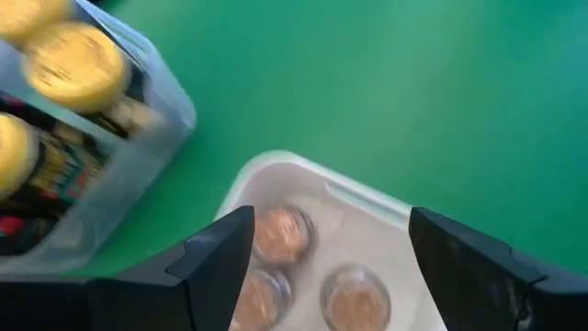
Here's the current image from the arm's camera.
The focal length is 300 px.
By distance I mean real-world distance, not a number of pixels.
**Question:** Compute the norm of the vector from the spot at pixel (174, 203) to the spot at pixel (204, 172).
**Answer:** Roughly 1.4 inches.

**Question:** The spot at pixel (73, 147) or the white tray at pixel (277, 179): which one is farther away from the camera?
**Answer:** The white tray at pixel (277, 179) sits farther back.

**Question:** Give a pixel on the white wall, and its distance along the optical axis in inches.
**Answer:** I'd need a view that shows the white wall, and this one doesn't.

